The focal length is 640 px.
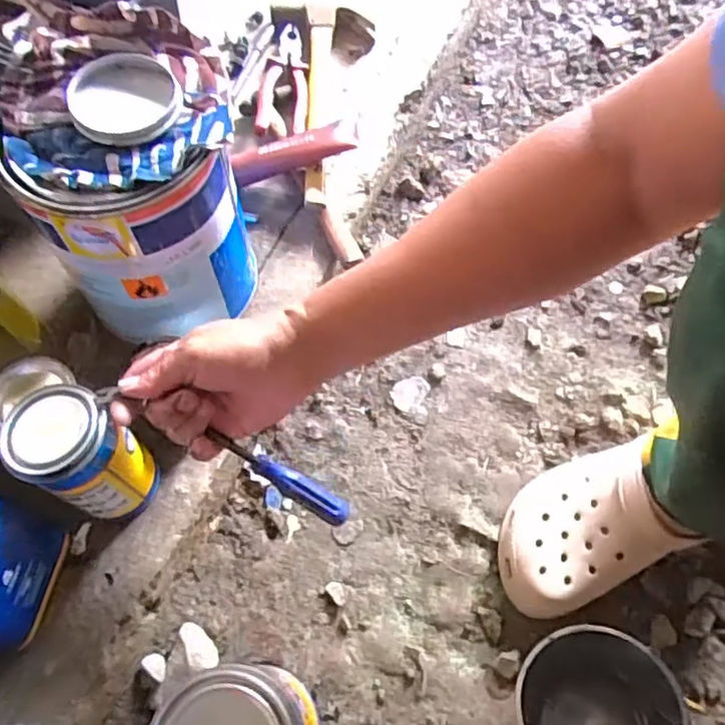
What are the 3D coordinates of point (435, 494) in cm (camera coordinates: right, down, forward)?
(7.1, 12.8, 62.1)

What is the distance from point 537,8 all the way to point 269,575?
2.865 ft

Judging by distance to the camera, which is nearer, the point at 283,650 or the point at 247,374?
the point at 247,374

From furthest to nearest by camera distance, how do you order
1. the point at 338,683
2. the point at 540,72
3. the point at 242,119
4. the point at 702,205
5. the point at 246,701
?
the point at 540,72, the point at 242,119, the point at 338,683, the point at 246,701, the point at 702,205

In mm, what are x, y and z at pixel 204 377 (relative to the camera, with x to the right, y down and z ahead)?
(-110, 10, 445)

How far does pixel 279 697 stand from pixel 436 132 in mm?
662

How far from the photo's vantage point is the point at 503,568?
56.8 centimetres

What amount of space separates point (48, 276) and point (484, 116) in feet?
1.86

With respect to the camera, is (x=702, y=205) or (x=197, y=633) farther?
(x=197, y=633)

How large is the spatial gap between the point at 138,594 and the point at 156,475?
0.326 ft

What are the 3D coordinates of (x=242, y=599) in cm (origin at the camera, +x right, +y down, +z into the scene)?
(-10.9, 21.7, 58.5)

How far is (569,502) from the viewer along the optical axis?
0.58 m

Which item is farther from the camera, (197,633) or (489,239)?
(197,633)

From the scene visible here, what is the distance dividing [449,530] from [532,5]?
2.580 ft

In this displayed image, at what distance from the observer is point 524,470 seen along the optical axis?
2.066 feet

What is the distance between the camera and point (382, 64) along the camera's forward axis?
0.81 meters

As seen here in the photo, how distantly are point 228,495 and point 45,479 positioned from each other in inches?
7.79

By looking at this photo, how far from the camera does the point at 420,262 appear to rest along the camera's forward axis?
0.41 m

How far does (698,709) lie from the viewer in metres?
0.56

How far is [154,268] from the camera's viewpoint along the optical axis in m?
0.50

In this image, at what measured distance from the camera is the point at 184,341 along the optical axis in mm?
445

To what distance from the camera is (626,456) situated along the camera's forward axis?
0.59 metres

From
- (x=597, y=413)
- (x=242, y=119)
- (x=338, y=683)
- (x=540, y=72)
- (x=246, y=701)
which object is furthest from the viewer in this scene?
(x=540, y=72)
